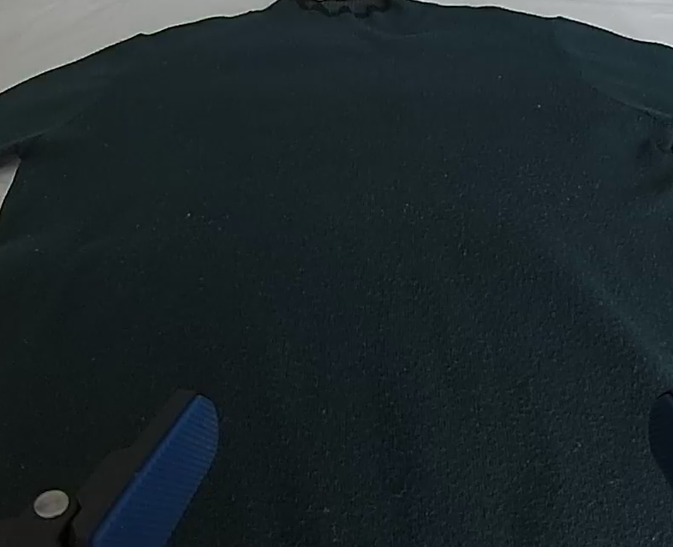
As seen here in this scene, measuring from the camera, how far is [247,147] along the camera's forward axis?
0.332 meters

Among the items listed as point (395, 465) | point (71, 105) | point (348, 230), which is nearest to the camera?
point (395, 465)

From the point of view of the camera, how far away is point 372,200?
29.4 centimetres

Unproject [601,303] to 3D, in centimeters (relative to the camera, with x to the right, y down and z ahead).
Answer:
(13.2, 1.7, 24.2)

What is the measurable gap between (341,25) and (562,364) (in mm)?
346

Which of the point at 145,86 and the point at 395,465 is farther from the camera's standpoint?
the point at 145,86

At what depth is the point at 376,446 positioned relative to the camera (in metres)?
0.212

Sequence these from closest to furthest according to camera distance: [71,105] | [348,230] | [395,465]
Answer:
[395,465] → [348,230] → [71,105]

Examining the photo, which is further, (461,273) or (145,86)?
(145,86)

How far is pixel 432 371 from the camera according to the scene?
22.9 cm

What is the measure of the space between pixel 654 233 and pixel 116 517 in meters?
0.298

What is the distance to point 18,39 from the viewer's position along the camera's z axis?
0.496 metres

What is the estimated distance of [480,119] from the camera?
0.334 meters

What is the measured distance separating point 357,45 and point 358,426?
310 millimetres

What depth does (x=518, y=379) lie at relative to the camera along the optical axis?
22.3 centimetres

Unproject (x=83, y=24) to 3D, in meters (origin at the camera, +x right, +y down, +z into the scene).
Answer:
(-0.293, -0.261, 0.493)

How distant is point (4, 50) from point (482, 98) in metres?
0.530

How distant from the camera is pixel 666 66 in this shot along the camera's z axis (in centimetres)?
36.7

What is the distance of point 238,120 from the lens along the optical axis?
350 millimetres

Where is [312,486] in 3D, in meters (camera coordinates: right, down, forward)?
(-0.012, 0.086, 0.204)

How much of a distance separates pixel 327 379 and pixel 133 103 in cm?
27.5

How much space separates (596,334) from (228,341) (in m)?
0.176
